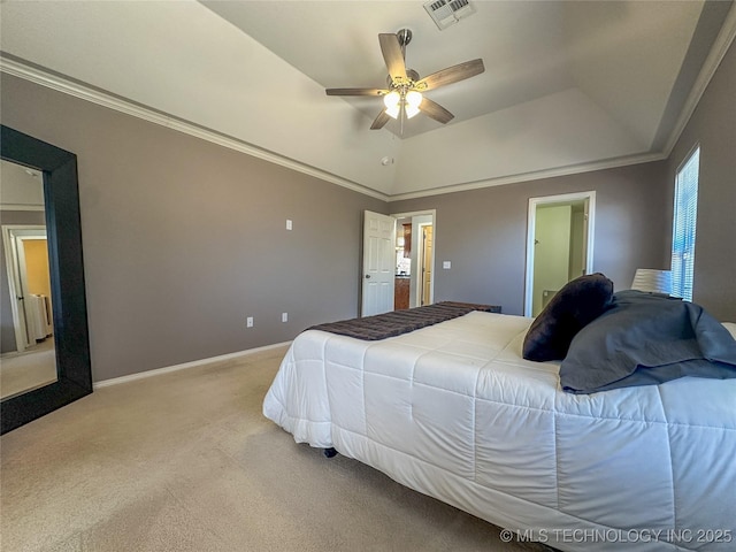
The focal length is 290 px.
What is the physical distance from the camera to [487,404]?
1.04 m

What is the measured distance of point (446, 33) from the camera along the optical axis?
2336mm

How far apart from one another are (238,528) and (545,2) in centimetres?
354

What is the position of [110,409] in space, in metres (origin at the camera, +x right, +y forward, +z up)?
(-1.88, 2.10, -0.98)

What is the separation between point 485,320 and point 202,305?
9.33 feet

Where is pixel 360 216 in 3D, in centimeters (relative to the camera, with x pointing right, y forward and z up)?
(-13, 498, 103)

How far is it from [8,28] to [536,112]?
179 inches

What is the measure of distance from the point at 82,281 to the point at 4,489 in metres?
1.48

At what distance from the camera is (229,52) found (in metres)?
2.48

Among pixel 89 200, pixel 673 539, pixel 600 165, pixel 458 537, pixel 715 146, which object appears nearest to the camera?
pixel 673 539

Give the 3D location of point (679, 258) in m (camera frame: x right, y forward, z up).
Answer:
(2.89, 2.66, 0.17)

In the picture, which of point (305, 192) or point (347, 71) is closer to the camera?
point (347, 71)

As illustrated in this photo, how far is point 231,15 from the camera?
2.22 meters

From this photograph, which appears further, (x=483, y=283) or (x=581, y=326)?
(x=483, y=283)

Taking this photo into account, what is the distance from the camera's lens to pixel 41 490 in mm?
1344

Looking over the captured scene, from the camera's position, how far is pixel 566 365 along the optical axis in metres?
0.99

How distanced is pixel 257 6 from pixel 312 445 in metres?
3.02

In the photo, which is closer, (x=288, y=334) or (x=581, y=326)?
(x=581, y=326)

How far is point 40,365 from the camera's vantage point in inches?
82.7

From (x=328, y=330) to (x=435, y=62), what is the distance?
267 centimetres

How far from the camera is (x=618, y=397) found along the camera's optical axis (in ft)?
2.90

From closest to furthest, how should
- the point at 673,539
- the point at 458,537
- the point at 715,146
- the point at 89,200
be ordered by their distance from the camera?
the point at 673,539 → the point at 458,537 → the point at 715,146 → the point at 89,200

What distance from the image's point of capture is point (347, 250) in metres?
4.76
